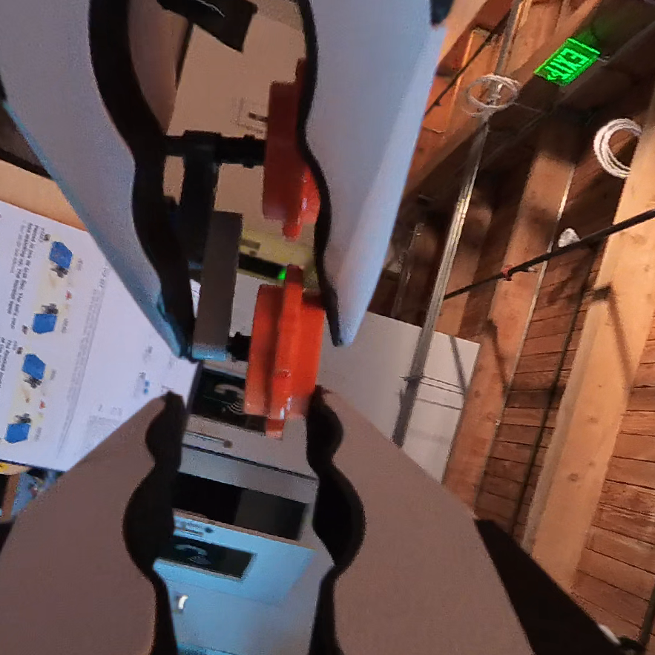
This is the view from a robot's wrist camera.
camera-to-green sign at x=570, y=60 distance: 436 centimeters
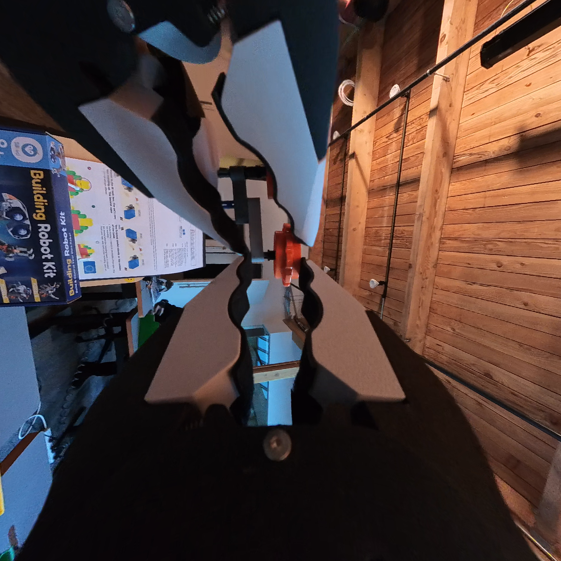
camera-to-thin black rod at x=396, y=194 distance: 280 centimeters
